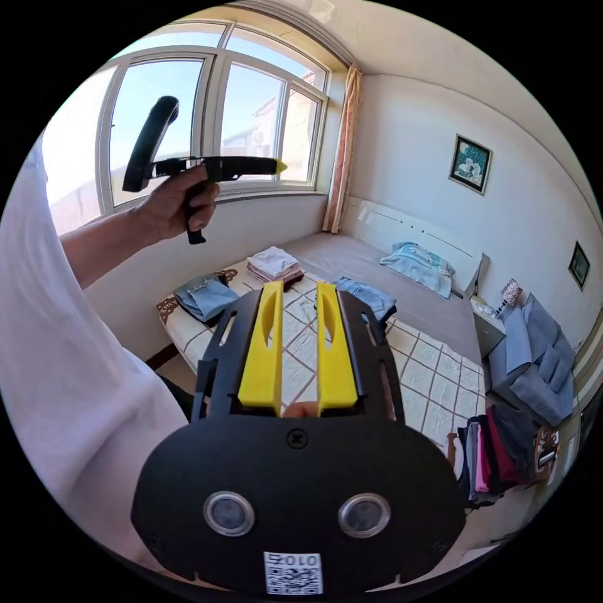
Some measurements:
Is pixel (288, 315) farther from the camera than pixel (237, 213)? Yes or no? No.
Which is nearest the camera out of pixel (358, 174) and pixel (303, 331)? pixel (303, 331)
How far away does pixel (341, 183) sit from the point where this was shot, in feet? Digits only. 5.5
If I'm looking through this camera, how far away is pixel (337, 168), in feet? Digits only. 5.2
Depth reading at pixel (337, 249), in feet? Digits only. 5.8
